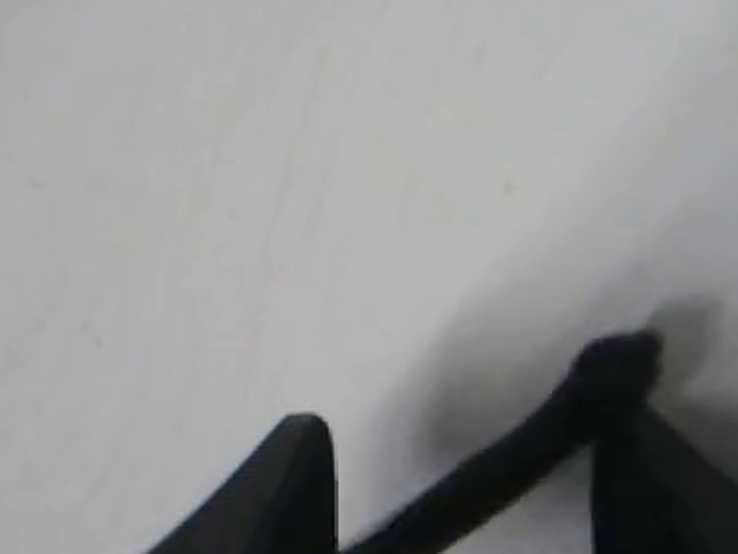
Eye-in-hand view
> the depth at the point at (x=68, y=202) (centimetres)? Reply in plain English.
From the lens, the point at (x=68, y=202) is about 17.6 centimetres away.
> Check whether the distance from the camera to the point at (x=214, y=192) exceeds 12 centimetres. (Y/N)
Y.
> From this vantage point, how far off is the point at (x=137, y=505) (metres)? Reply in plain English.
From where the picture was taken, the point at (x=137, y=505) is about 0.177 metres away.
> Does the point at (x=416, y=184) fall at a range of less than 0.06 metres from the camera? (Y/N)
N.
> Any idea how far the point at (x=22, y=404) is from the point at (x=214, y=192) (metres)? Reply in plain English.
The distance from the point at (x=22, y=404) to the point at (x=214, y=192) is 0.065 metres.
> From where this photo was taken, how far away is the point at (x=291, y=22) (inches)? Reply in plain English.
Seen from the camera, the point at (x=291, y=22) lies at a depth of 5.6 inches.
